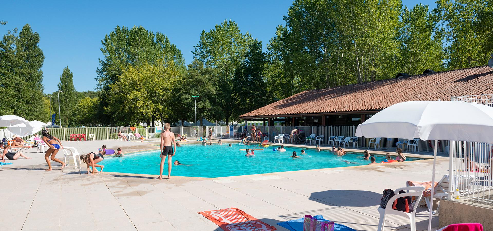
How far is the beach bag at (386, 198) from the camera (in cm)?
442.2
